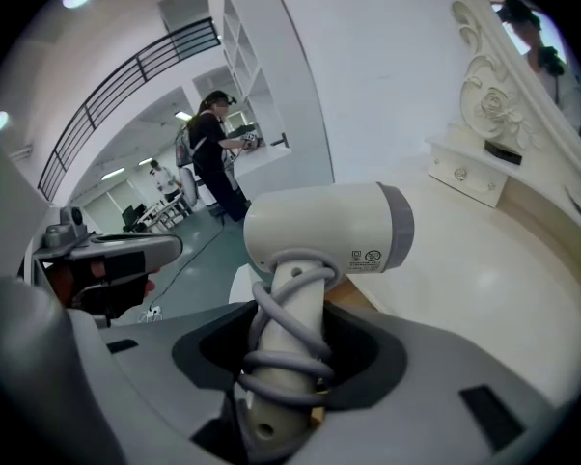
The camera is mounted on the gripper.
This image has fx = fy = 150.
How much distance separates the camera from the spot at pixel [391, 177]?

Roughly 292 millimetres.

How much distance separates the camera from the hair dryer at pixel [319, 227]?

Roughly 91 millimetres.

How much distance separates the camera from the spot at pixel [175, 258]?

Roughly 125 millimetres.

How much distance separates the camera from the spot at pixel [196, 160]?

Roughly 1115 millimetres.

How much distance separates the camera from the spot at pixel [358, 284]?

Roughly 168 millimetres.

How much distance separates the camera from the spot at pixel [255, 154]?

Roughly 1098 millimetres.

